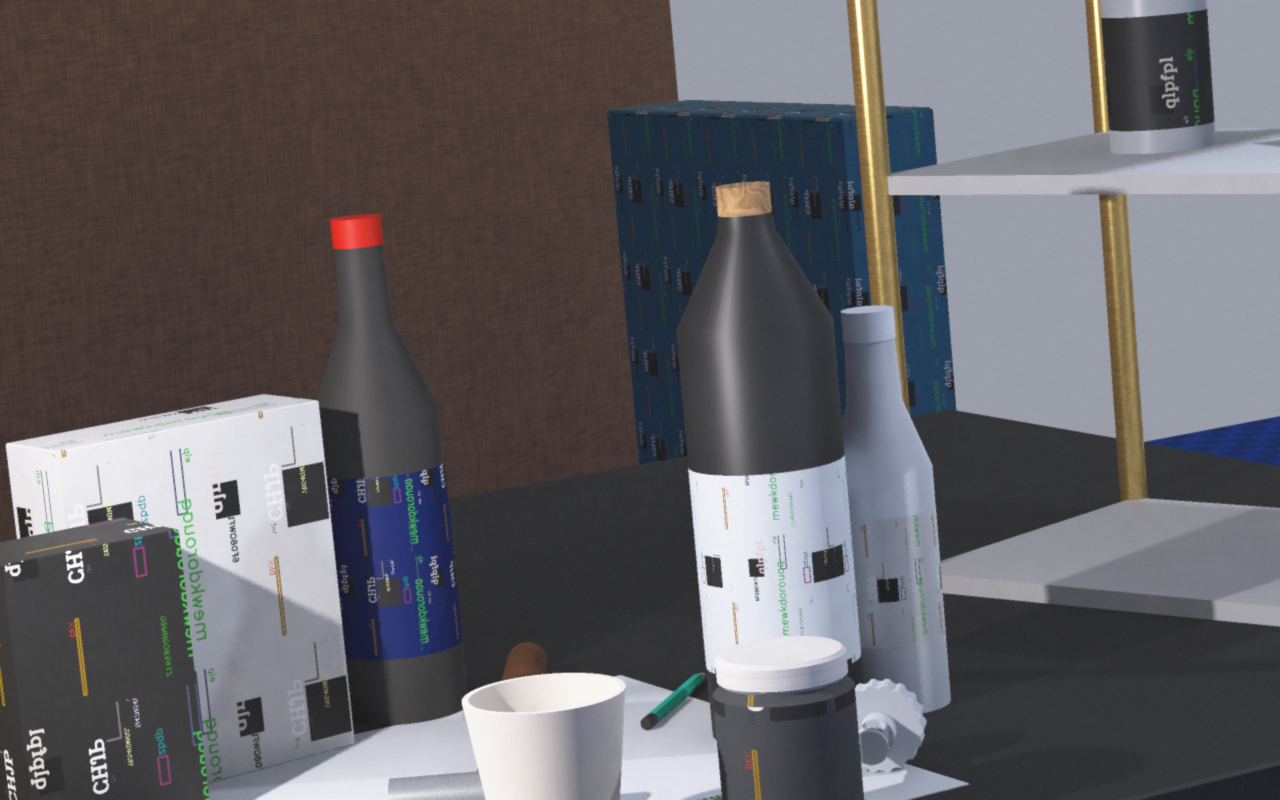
1. How far is it from the bottle at [891, 518] over to the pencil at [672, 701]? In m, please. Just the number.
0.18
2. Could you estimate how far the jar at [787, 721] is from the camera? In m, please. Just the number.
1.69
3. Say the depth of the pencil at [672, 701]. In m, please. Just the number.
2.02
4. what is distance between the bolt at [888, 724] and the jar at [787, 721]
In m, please. Just the number.
0.14
5. Distance from point [206, 576] to point [786, 479]? In m, please. Just the number.
0.33
6. depth from camera for the bottle at [891, 518]
In m, please. Just the number.
1.94
7. Depth ordering question: point [786, 479] in front of point [1099, 115] relative to the camera?
yes
